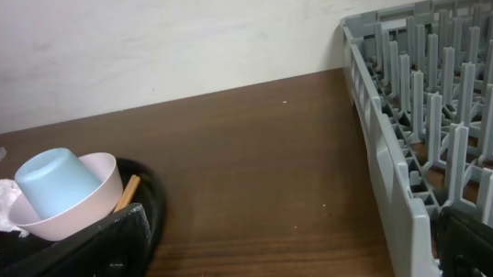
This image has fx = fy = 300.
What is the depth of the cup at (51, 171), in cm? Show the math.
Actual size ≈ 7.2 cm
Edge pixels: (39, 153), (74, 204)
Apparent size = sqrt((74 - 39)^2 + (204 - 153)^2) = 62 px
Depth = focal length * actual size / apparent size = 300 * 7.2 / 62 = 34.8 cm
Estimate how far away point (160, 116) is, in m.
0.599
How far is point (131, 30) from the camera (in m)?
0.585
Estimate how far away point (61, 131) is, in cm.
64.7
